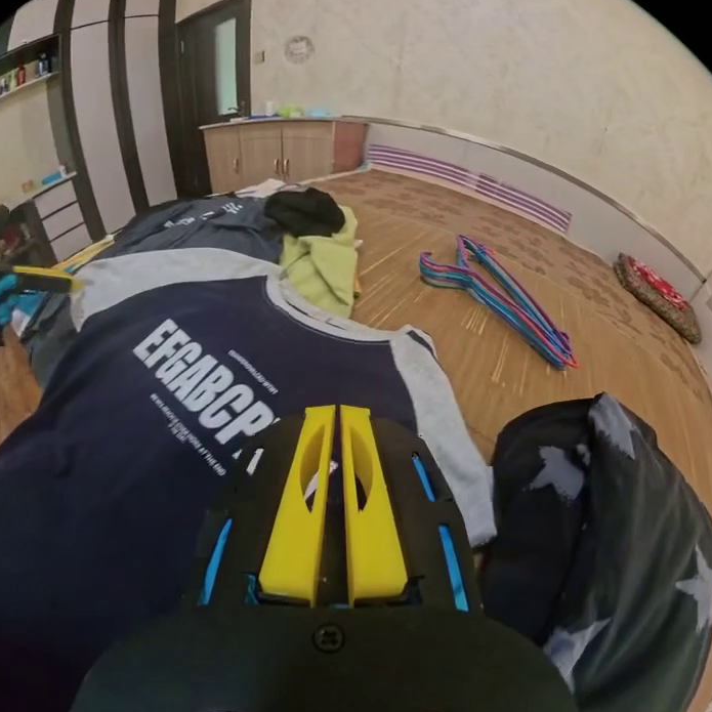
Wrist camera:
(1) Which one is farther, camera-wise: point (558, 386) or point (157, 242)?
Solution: point (157, 242)
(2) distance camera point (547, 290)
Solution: 71.9 centimeters
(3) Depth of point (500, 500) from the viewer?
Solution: 21.9 centimeters
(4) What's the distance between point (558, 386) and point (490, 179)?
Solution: 154.7 centimeters
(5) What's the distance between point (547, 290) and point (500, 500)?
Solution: 72.0 centimeters
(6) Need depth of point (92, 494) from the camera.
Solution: 17.9 centimeters
